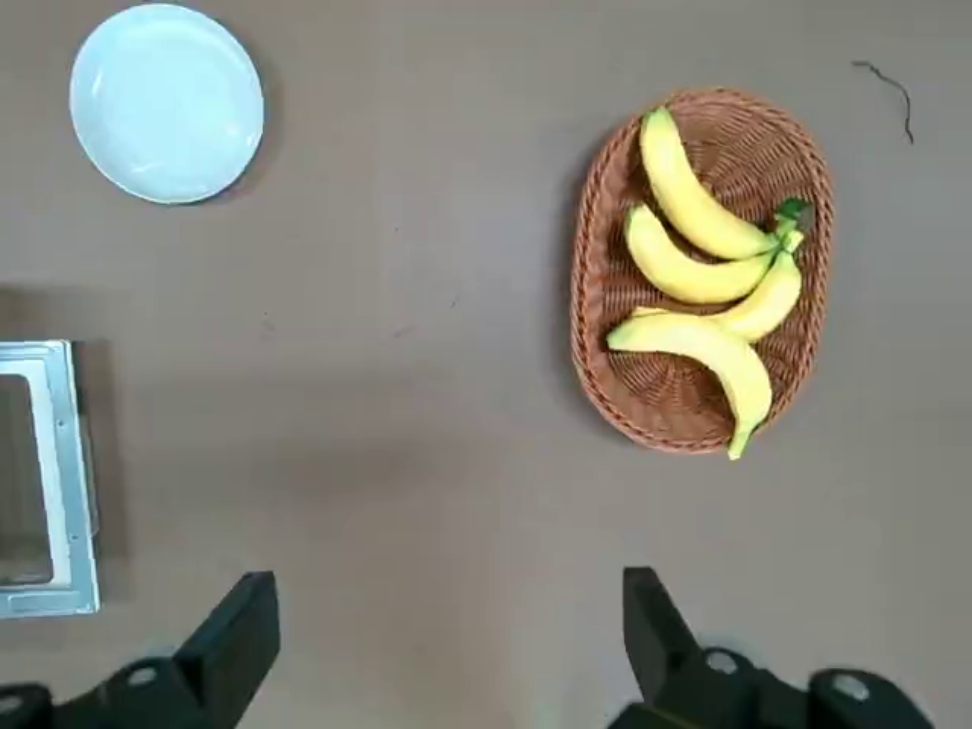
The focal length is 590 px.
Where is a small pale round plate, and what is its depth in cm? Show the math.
Pixel: (167, 94)
Opposite edges: (70, 104), (263, 104)
Size in pixels = 263 − 70 = 193 px
Actual size ≈ 19.0 cm
Depth = focal length × actual size / size in pixels = 590 × 19.0 / 193 = 58.1 cm
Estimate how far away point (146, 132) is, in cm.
59.1
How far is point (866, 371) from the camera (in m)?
0.64
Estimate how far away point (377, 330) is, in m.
0.62
